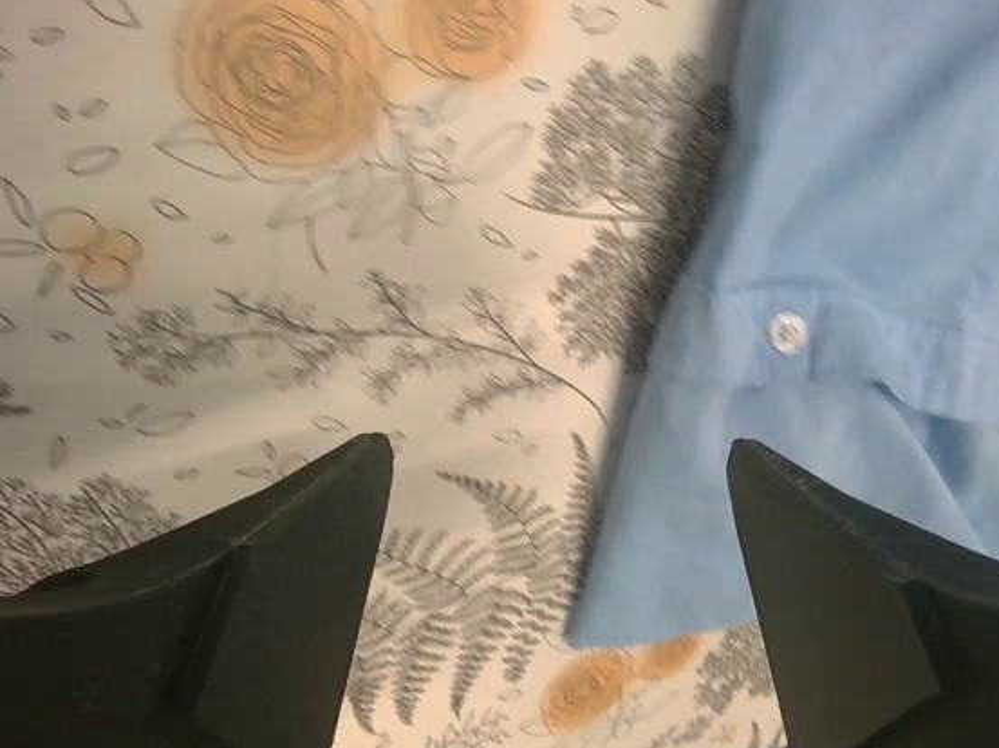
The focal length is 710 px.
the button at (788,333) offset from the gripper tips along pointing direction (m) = 0.06
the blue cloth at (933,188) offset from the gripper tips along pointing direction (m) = 0.08
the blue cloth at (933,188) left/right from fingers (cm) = 11 right
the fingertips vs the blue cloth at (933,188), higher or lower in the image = lower
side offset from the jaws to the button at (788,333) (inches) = 3 right
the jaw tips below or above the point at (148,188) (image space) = below
